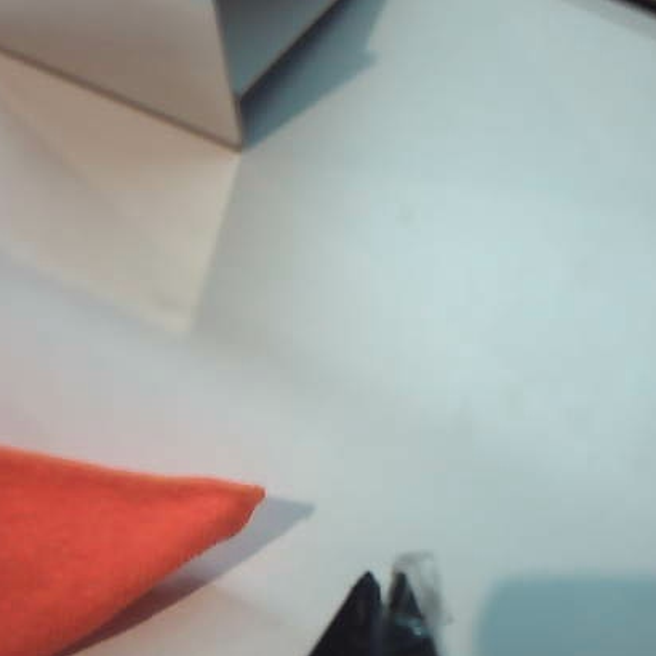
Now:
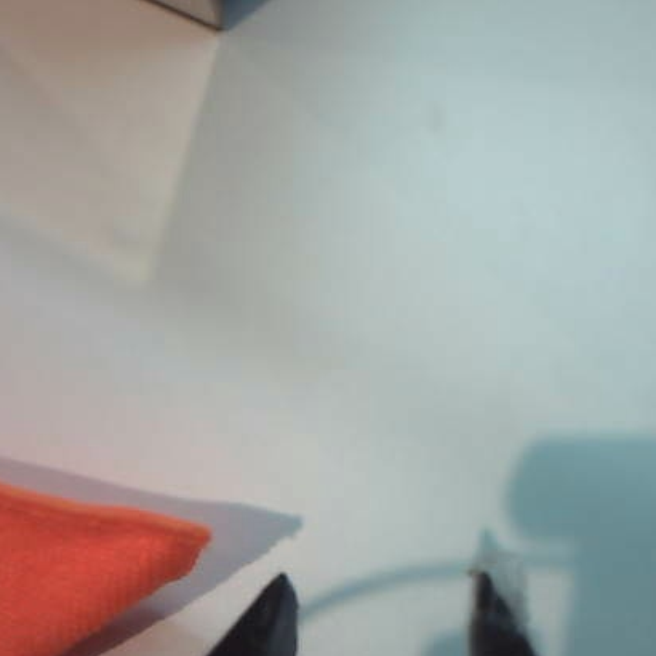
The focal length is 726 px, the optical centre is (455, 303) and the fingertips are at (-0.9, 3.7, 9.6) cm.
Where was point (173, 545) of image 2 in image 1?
[236, 503]
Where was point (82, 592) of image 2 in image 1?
[166, 542]
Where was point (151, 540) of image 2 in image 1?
[220, 499]
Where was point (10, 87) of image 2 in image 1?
[68, 187]
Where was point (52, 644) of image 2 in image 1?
[140, 582]
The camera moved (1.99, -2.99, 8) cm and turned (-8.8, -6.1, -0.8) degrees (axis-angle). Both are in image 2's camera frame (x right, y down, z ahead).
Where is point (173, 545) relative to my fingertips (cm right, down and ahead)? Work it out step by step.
Match in image 1: (236, 503)
Lens distortion: small
Without the rotation = (236, 503) rotated by (8.8, 6.1, 0.8) degrees = (321, 381)
Disparity in y = 381 - 545 = -164 px
Pixels from centre = 381 - 303 = 78 px
Depth = (focal length * move down - pixels from centre * move ahead) / disparity = (726 * (-2.99) - 78 * 8) / (-164) = (-2170.74 - 624) / (-164) = -2794.74 / (-164) = 17.0 cm
Right of the camera = (x - centre x) * depth / focal length = (173 - 455) * 17.0 / 726 = -6.6 cm
Down from the camera = (y - centre y) * depth / focal length = (545 - 303) * 17.0 / 726 = 5.7 cm
From the fingertips = (right, down, depth) - fingertips = (-6.6, 5.7, 17.0) - (-0.9, 3.7, 9.6) = (-5.7, 2.0, 7.4) cm
Is that point where the fingertips would close? no
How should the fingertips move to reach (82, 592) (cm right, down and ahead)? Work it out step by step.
Match in image 1: (166, 542)
Lens distortion: small
Without the rotation = (166, 542) rotated by (8.8, 6.1, 0.8) degrees = (259, 414)
Disparity in y = 414 - 592 = -178 px
Pixels from centre = 414 - 303 = 111 px
Depth = (focal length * move down - pixels from centre * move ahead) / disparity = (726 * (-2.99) - 111 * 8) / (-178) = (-2170.74 - 888) / (-178) = -3058.74 / (-178) = 17.2 cm
Right of the camera = (x - centre x) * depth / focal length = (82 - 455) * 17.2 / 726 = -8.8 cm
Down from the camera = (y - centre y) * depth / focal length = (592 - 303) * 17.2 / 726 = 6.8 cm
From the fingertips = (right, down, depth) - fingertips = (-8.8, 6.8, 17.2) - (-0.9, 3.7, 9.6) = (-7.9, 3.1, 7.6) cm
Is that point where the fingertips would close? no
